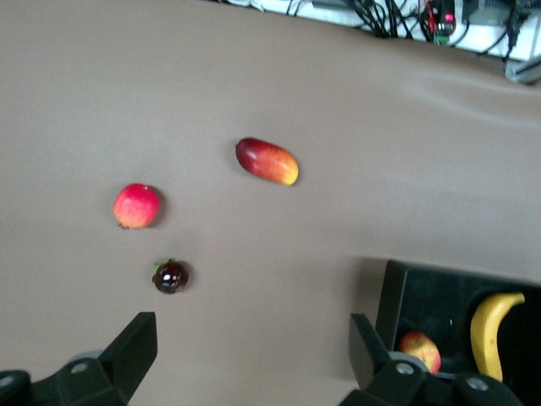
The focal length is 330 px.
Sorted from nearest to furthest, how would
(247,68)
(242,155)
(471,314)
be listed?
(242,155) → (247,68) → (471,314)

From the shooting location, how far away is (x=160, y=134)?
0.615 metres

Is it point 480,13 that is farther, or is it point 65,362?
point 65,362

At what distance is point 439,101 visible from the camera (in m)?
0.631

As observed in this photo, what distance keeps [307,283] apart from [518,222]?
1.448 feet

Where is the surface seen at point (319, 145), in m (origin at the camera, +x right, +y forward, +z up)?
(0.089, 0.627, 0.116)

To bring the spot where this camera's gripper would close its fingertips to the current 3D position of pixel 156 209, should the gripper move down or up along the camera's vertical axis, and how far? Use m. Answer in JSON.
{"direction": "up", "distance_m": 0.057}

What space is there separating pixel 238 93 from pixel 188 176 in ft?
0.601

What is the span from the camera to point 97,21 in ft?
1.971

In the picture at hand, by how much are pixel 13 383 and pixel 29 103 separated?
0.678 meters

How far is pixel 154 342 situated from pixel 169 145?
1.708 feet

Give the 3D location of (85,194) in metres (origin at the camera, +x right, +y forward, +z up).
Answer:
(-0.355, 0.616, 0.022)

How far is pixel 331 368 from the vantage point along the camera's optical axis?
0.651m

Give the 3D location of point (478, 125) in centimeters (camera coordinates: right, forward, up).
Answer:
(40.3, 63.6, 15.9)

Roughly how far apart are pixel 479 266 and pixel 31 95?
36.38 inches

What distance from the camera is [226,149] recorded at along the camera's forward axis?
24.44 inches

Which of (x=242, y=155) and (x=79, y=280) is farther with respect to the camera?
(x=79, y=280)

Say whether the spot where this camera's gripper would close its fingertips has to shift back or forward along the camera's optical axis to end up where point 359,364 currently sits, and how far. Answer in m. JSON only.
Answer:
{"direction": "back", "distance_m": 0.032}

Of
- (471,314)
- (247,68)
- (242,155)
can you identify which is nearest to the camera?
(242,155)

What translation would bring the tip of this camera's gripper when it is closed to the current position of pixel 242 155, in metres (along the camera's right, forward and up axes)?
(-0.044, 0.412, 0.152)

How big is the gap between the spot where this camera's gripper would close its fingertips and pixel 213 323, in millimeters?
513

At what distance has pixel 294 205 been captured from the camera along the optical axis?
632 millimetres

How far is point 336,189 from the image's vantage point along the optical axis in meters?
0.633

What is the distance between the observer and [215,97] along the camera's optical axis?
615mm

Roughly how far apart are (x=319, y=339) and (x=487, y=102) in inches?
22.45

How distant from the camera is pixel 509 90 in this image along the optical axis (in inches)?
25.00
